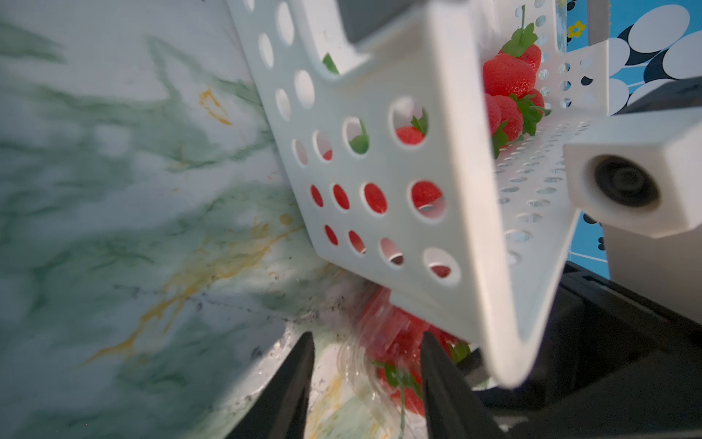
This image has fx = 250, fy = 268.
To line the gripper up with the strawberry at (510,112), it should move 114 millimetres to the right and 64 millimetres up.
Ignoring sideways offset, the strawberry at (510,112) is ahead of the fingertips along the approach axis by 136 millimetres.
